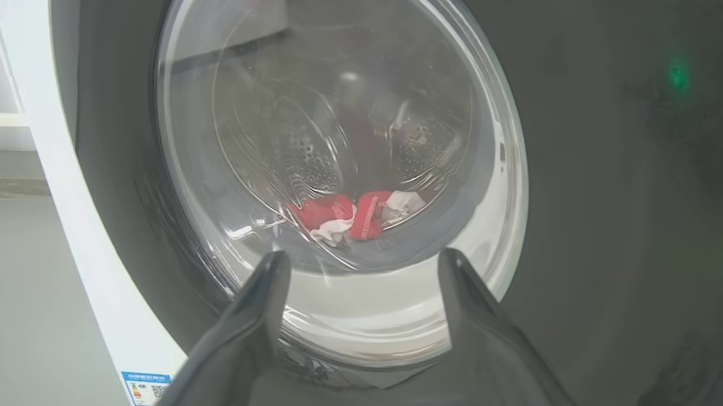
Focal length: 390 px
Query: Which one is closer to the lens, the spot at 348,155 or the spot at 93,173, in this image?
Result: The spot at 93,173.
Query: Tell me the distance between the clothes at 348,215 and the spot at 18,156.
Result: 50.9 in.
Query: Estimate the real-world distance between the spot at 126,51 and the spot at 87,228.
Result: 8.2 in.
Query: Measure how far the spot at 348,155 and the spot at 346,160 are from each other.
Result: 0.3 in.
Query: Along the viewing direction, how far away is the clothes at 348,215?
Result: 18.5 in.
